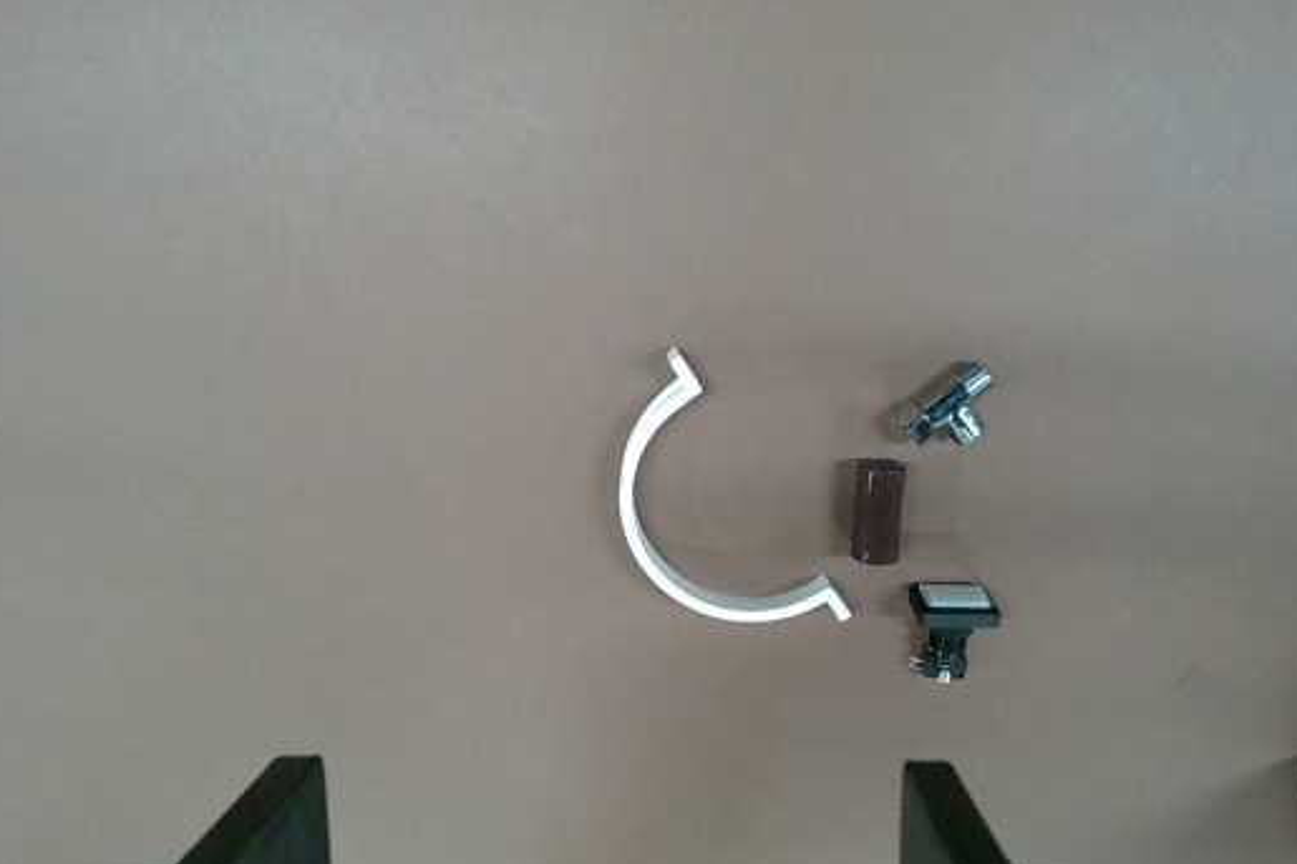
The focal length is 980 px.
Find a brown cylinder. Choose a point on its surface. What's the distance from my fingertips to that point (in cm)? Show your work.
Where the fingertips would meet: at (614, 815), depth ≈ 16.4 cm
Brown cylinder: at (877, 500), depth ≈ 58.8 cm
Ahead = object depth - fingertip depth = 58.8 - 16.4 = 42.4 cm
Right of the fingertips ≈ 13.2 cm
Down from the fingertips ≈ -3.0 cm
Distance = √(ahead² + right² + down²) = √(42.4² + 13.2² + (-3.0)²) = 44.5 cm
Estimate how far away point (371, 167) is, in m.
0.554
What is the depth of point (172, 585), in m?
0.614
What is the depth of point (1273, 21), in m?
0.550
